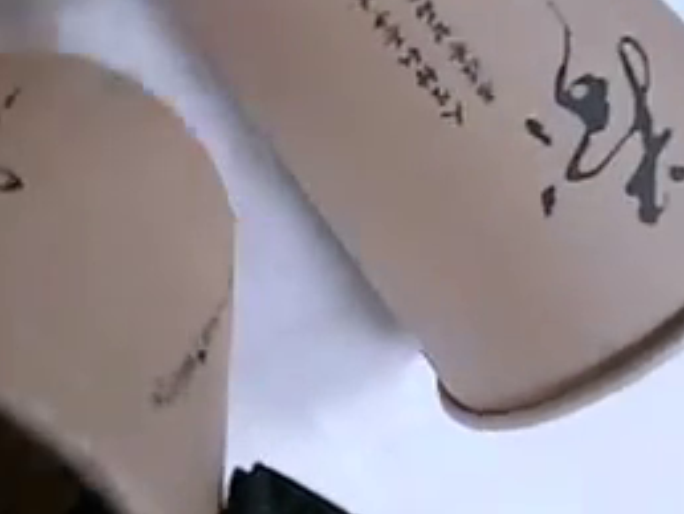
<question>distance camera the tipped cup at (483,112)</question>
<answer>0.168 metres</answer>
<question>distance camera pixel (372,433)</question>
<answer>0.223 metres</answer>
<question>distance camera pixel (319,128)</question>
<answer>0.178 metres</answer>
